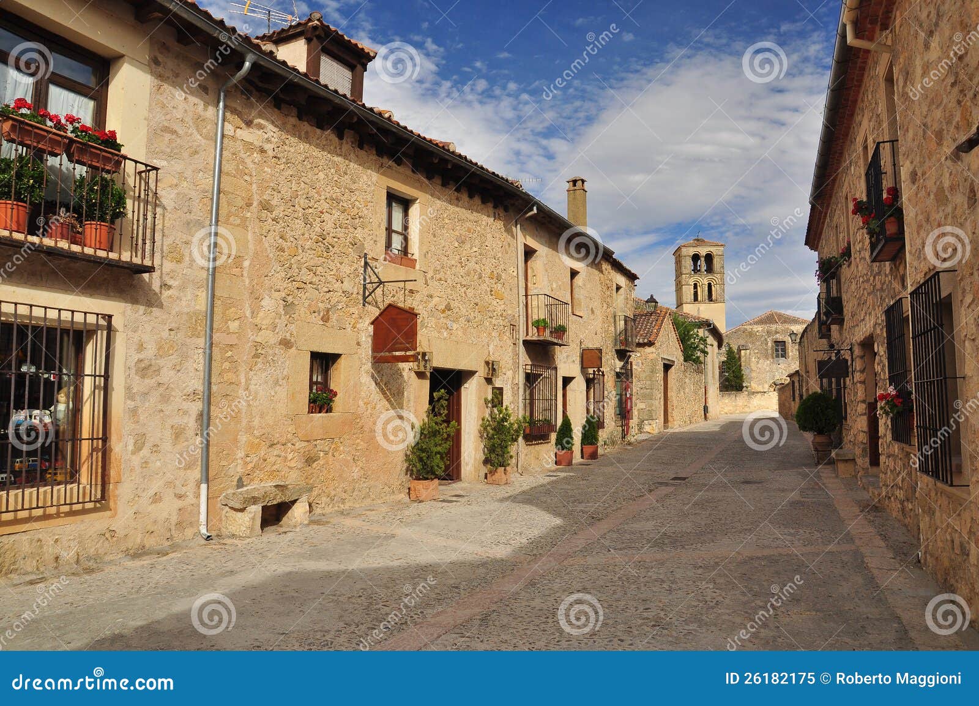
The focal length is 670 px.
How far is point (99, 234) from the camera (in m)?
5.836
